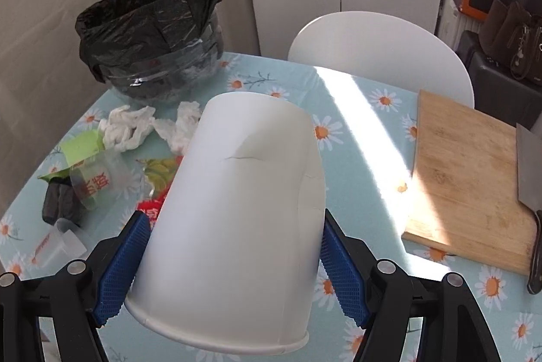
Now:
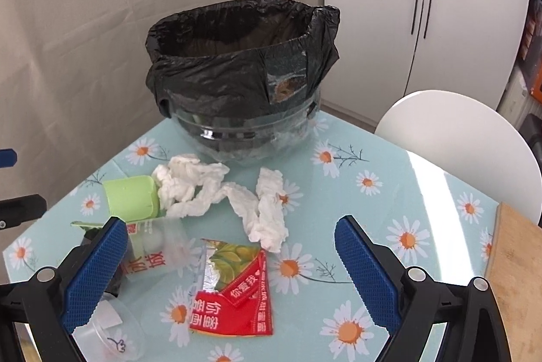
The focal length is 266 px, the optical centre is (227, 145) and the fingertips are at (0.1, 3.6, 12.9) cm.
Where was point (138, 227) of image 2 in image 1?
[85, 161]
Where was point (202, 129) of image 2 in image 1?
[128, 80]
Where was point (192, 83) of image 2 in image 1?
[108, 43]
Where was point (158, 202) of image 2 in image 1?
[103, 147]
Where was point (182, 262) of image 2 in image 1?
[125, 184]
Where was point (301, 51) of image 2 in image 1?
out of view
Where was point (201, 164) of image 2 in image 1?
[133, 110]
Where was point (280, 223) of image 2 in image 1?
[194, 133]
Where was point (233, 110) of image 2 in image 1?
[141, 55]
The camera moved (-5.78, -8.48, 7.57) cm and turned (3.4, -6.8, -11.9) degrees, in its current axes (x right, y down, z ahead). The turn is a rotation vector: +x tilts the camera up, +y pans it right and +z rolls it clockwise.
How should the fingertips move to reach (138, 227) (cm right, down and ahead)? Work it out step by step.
Same point in image 1: (85, 161)
Lens distortion: too large to triangulate
Depth ≈ 26.5 cm
Right of the camera ≈ -9.6 cm
Down from the camera ≈ 8.7 cm
From the fingertips = (right, down, depth) - fingertips = (-9.6, 8.7, 26.5) - (0.1, 3.6, 12.9) = (-9.7, 5.1, 13.6) cm
Between the fingers? no
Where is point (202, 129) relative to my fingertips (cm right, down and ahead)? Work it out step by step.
Same point in image 1: (128, 80)
Lens distortion: too large to triangulate
Depth ≈ 32.7 cm
Right of the camera = (x - centre x) × depth / focal length = (202 - 227) × 32.7 / 266 = -3.1 cm
Down from the camera = (y - centre y) × depth / focal length = (129 - 145) × 32.7 / 266 = -2.0 cm
From the fingertips = (right, down, depth) - fingertips = (-3.1, -2.0, 32.7) - (0.1, 3.6, 12.9) = (-3.2, -5.6, 19.8) cm
Between the fingers? no
